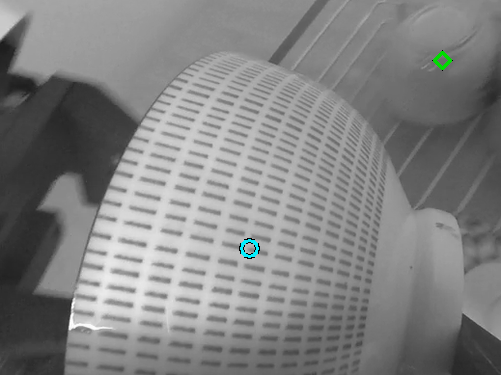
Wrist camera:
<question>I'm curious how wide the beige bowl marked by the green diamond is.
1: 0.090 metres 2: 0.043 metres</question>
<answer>1</answer>
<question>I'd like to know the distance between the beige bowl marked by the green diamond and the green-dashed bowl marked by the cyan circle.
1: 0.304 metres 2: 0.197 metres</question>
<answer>1</answer>
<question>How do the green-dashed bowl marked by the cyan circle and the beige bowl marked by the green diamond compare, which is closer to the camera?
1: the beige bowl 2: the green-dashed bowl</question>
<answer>2</answer>
